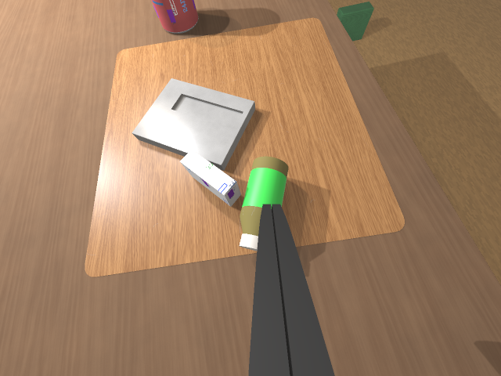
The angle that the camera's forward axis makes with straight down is 22 deg.
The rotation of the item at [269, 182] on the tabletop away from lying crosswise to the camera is 77 deg.
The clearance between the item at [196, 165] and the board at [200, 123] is 0.4 cm.
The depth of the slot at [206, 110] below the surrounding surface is 0.5 cm.
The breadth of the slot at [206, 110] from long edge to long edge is 3.2 cm.
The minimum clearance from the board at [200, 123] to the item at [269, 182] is 4.0 cm.
